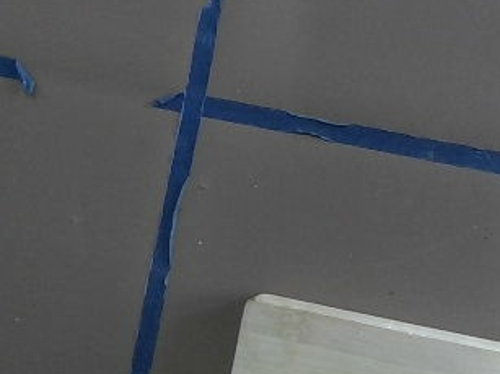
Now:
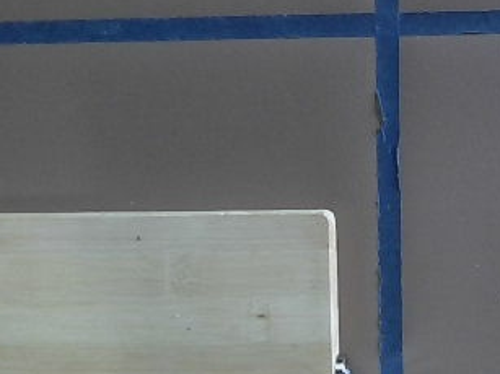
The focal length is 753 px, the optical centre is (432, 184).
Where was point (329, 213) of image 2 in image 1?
out of view
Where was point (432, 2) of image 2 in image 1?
out of view
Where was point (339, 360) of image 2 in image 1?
out of view
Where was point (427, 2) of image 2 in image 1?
out of view
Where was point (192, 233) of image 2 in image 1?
out of view
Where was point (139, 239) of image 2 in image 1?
out of view
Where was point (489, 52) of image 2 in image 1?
out of view
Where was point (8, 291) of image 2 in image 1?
out of view
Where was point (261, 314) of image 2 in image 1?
out of view
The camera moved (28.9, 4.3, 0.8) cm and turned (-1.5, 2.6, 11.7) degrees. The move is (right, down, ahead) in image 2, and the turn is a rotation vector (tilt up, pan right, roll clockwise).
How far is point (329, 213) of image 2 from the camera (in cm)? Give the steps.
Match in image 1: out of view, so can't triangulate
Estimated depth ≈ 32.0 cm
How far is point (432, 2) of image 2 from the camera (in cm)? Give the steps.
Match in image 1: out of view, so can't triangulate
Estimated depth ≈ 32.3 cm
